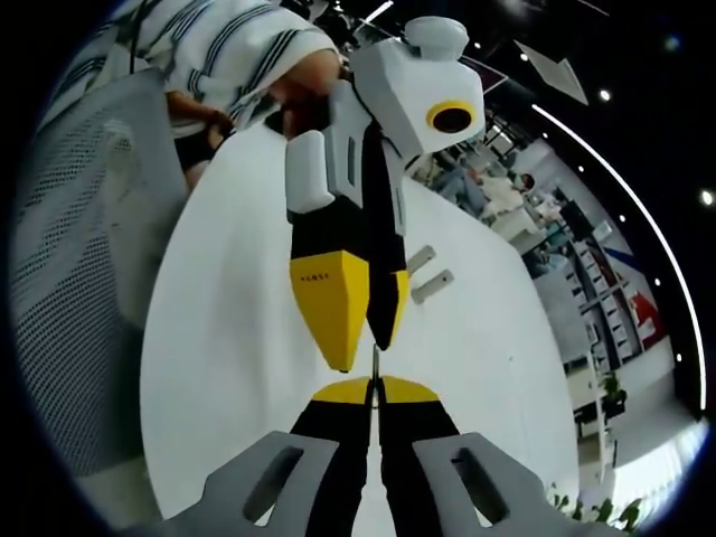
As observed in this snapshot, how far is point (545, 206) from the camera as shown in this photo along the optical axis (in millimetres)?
3533

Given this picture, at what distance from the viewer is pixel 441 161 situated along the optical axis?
248.6 cm

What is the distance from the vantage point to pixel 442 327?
339 millimetres

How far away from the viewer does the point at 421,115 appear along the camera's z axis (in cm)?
10.2

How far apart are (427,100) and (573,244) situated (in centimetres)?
553.1

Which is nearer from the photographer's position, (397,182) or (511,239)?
(397,182)

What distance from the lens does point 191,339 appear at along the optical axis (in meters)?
0.147

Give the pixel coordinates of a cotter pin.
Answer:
(375,364)

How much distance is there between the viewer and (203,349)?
15.0cm

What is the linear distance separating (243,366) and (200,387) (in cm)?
4.3

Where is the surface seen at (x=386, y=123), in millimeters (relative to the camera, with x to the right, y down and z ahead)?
(9, -82, 111)

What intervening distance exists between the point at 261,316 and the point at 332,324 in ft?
0.459

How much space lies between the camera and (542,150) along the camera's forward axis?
3905mm

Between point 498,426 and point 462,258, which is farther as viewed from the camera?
point 462,258

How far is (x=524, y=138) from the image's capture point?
4.024m

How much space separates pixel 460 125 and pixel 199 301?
23.2cm

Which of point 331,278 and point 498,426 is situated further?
point 498,426

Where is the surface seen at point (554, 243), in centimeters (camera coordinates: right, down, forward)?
(306.6, -50.5, 305.3)
